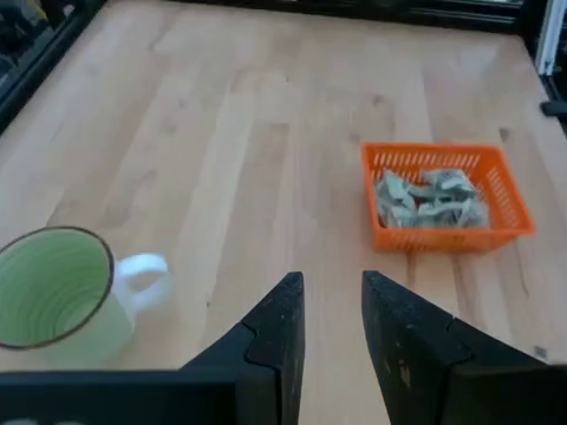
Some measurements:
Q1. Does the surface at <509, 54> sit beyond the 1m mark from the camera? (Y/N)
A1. N

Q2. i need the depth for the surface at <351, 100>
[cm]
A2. 53.6cm

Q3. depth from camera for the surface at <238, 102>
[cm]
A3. 52.8cm

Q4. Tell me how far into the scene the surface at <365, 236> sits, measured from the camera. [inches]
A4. 15.9in

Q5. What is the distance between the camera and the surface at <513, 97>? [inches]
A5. 21.8in

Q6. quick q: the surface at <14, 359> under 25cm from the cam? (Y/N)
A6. N

